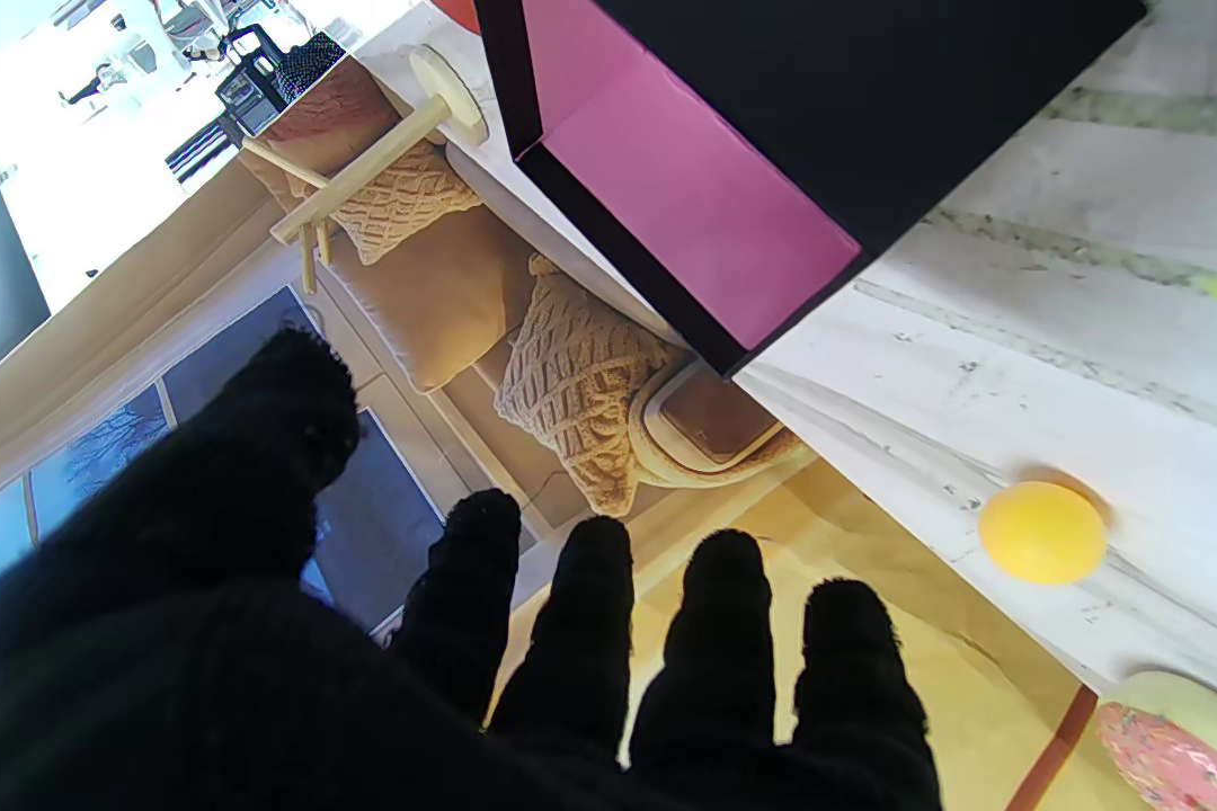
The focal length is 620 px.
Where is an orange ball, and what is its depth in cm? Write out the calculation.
Position in the image: (1040, 532)
Endpoints: (1037, 584), (1048, 480)
Span in pixels = sqrt((1048 - 1037)^2 + (584 - 480)^2) = 105 px
Physical span: about 4.1 cm
Depth = focal length * physical span / span in pixels = 620 * 4.1 / 105 = 24.2 cm
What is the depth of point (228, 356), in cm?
80.7
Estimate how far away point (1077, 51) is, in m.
0.116
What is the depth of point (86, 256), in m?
2.975
